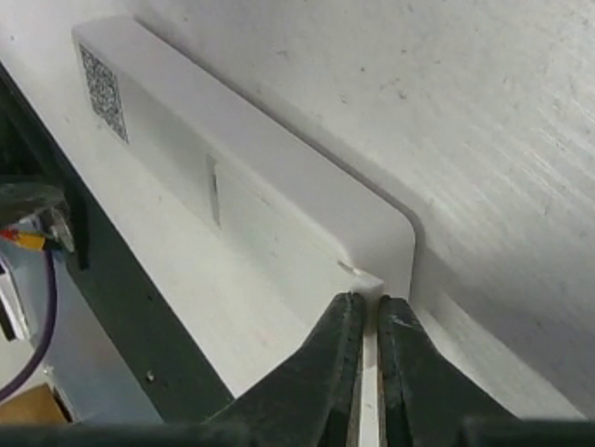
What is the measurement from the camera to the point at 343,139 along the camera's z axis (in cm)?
16.6

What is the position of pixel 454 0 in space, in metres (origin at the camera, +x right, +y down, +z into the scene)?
(0.028, -0.040, 0.120)

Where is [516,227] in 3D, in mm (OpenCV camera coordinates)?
(42, 1, 127)

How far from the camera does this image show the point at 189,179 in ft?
0.644

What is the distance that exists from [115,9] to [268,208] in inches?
5.22

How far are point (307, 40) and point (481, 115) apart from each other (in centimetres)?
5.5

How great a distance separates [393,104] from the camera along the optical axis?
0.145 meters

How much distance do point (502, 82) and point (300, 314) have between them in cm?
8.1

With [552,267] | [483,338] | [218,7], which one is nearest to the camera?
[552,267]

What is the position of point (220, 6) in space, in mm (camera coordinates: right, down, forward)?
(-21, -60, 191)

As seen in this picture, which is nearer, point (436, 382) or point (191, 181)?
point (436, 382)

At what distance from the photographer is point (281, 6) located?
167 mm

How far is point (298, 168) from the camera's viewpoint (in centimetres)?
16.5

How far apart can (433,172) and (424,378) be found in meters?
0.058

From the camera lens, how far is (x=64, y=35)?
12.53 inches

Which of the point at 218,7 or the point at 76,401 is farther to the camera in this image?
the point at 76,401

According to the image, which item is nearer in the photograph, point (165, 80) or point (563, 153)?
point (563, 153)

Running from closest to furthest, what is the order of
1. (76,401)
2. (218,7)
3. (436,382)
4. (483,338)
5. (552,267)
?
(436,382) < (552,267) < (483,338) < (218,7) < (76,401)

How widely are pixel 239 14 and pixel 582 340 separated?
0.120 metres

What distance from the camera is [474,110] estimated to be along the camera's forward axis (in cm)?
12.5

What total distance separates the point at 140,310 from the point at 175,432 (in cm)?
37.3

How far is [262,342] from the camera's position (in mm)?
261

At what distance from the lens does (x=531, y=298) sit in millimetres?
131
